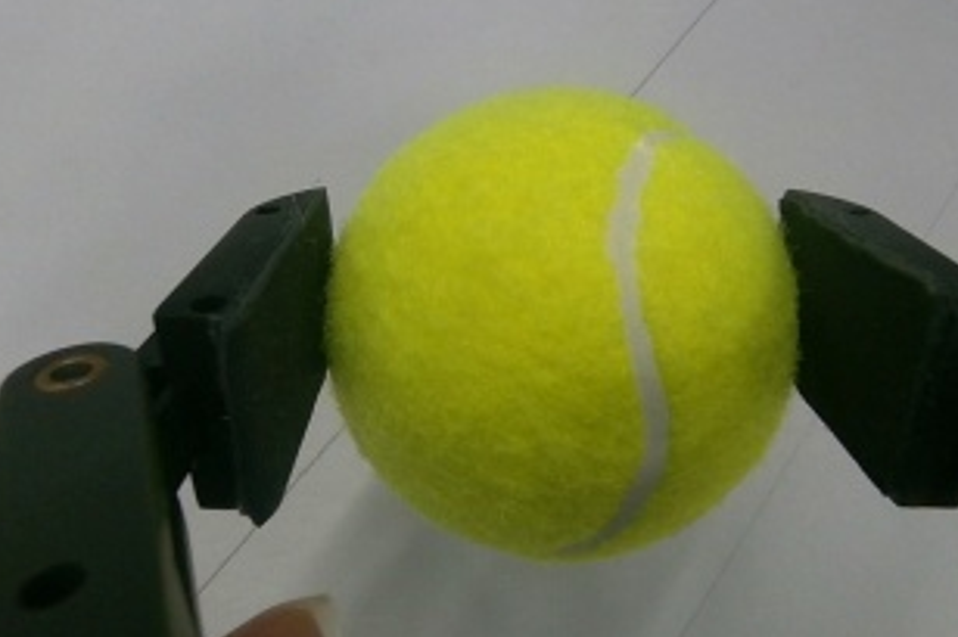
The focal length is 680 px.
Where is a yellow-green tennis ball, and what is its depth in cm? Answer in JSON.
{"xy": [561, 327], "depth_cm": 8.1}
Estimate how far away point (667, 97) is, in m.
0.199
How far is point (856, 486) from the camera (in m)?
0.168
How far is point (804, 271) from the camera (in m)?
0.101
